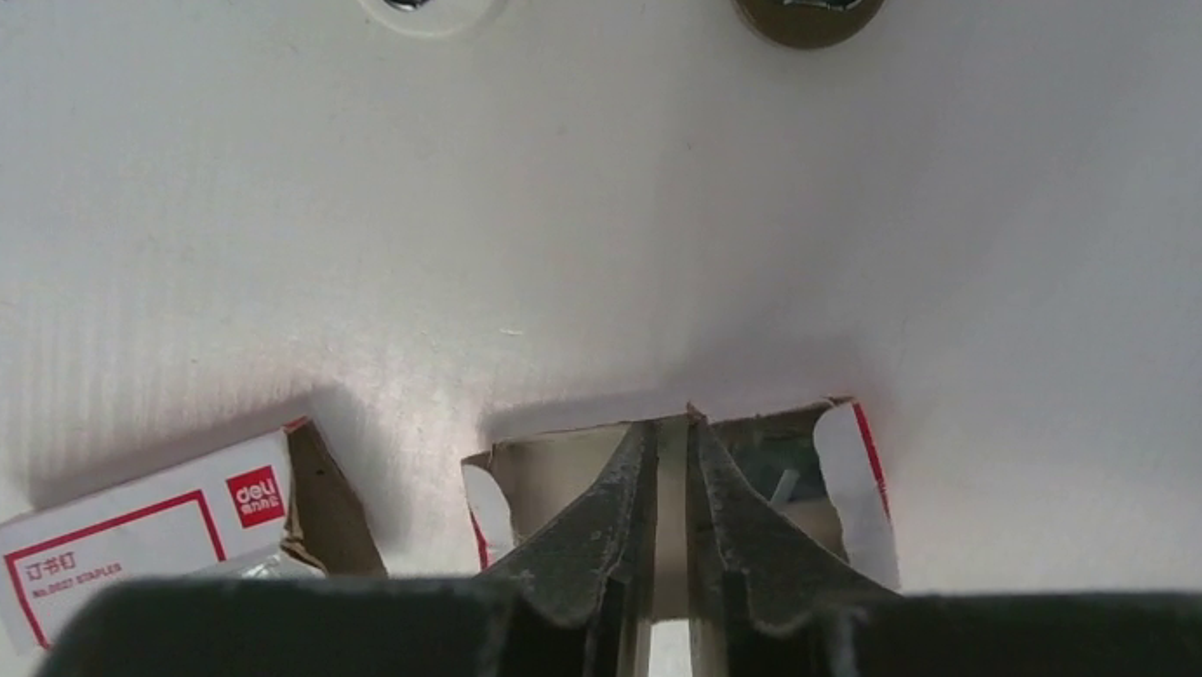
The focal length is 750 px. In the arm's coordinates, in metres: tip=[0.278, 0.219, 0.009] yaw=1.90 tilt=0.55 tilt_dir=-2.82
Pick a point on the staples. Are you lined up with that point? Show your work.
Staples: at (785, 488)
Going straight down, the gripper lands at: (670, 430)
Offset right in the picture ≈ 0.023 m
Offset up in the picture ≈ -0.010 m
Picture right, in the arm's axes = (cos(yaw), sin(yaw)) = (cos(1.90), sin(1.90)) = (-0.323, 0.946)
Picture up, in the arm's axes = (-sin(yaw), cos(yaw)) = (-0.946, -0.323)
Move = offset right · picture right + offset up · picture up = 0.023 · (-0.323, 0.946) + (-0.010) · (-0.946, -0.323) = (0.002, 0.025) m
Target = tip + move = (0.278, 0.219) + (0.002, 0.025) = (0.280, 0.244) m
Distance to move = √(0.002² + 0.025²) = 0.025 m
Lined up (within 0.02 m)? 0.025 ≥ 0.02, so no
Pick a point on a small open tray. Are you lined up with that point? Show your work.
Small open tray: at (854, 482)
Going straight down, the gripper lands at: (670, 430)
Offset right in the picture ≈ 0.037 m
Offset up in the picture ≈ -0.008 m
Picture right, in the arm's axes = (cos(yaw), sin(yaw)) = (cos(1.90), sin(1.90)) = (-0.323, 0.946)
Picture up, in the arm's axes = (-sin(yaw), cos(yaw)) = (-0.946, -0.323)
Move = offset right · picture right + offset up · picture up = 0.037 · (-0.323, 0.946) + (-0.008) · (-0.946, -0.323) = (-0.004, 0.038) m
Target = tip + move = (0.278, 0.219) + (-0.004, 0.038) = (0.274, 0.257) m
Distance to move = √((-0.004)² + 0.038²) = 0.038 m
Lined up (within 0.02 m)? 0.038 ≥ 0.02, so no
